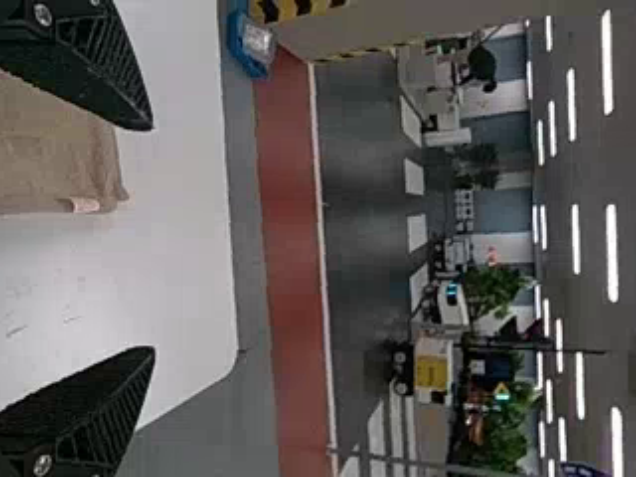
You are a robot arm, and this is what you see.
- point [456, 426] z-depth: 966.9 centimeters
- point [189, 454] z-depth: 176.1 centimeters
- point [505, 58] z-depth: 1204.5 centimeters
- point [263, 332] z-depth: 237.4 centimeters
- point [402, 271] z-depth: 608.7 centimeters
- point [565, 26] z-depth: 763.6 centimeters
